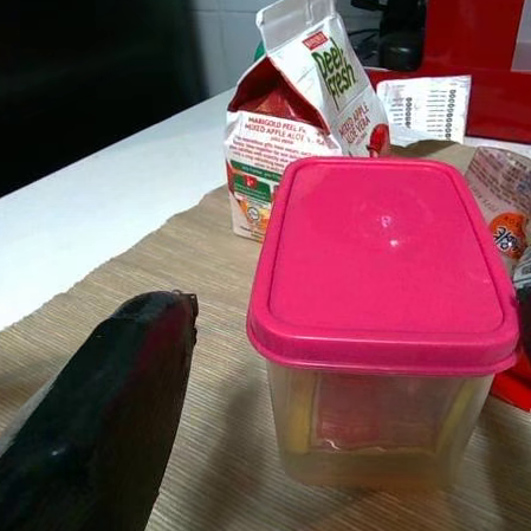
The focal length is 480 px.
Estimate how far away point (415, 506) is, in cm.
13.6
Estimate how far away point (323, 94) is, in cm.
19.5
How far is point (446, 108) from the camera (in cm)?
34.8
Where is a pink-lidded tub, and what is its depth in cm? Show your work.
Location: (386, 319)
Edges: (246, 323), (518, 323)
Span in the image = 518 - 246 = 272 px
Physical span ≈ 5.9 cm
Depth = focal length · physical span / span in the image = 480 · 5.9 / 272 = 10.4 cm
